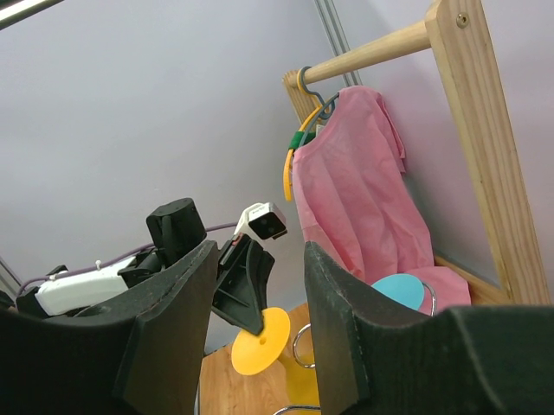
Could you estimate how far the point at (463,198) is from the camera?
71.3 centimeters
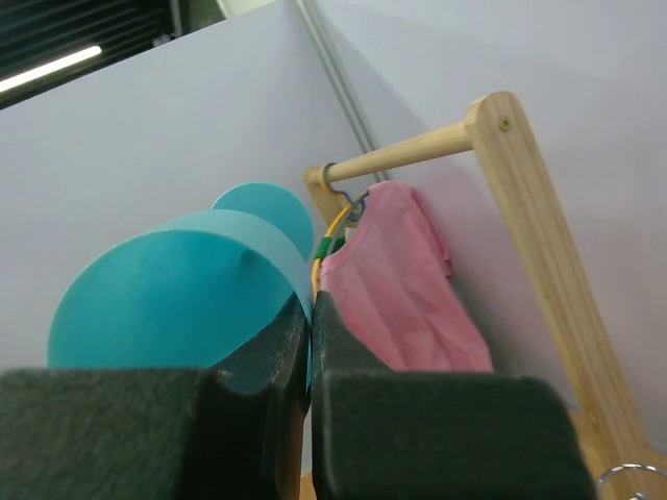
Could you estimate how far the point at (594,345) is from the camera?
36.8 centimeters
